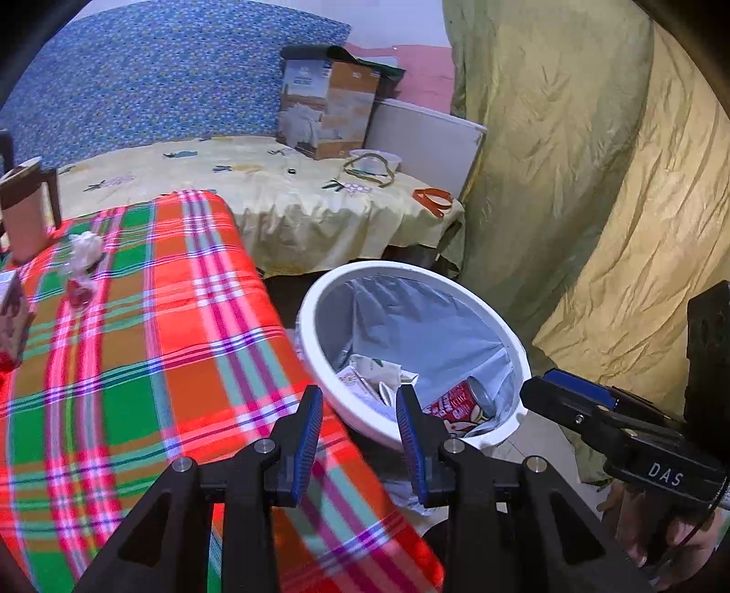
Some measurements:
Prompt: How far away from the viewer does the spot at pixel 348,147 sit? (in cm)
Response: Roughly 119.2 cm.

Prompt: How far away from the viewer does the spot at pixel 498,172 sit? (in cm)
Response: Roughly 83.4 cm.

Prompt: How far away from the viewer does the spot at pixel 242,121 sit? (in cm)
Response: Roughly 108.7 cm.

Prompt: How far away from the viewer does the spot at pixel 319,550 sit? (in cm)
Response: Roughly 11.1 cm.

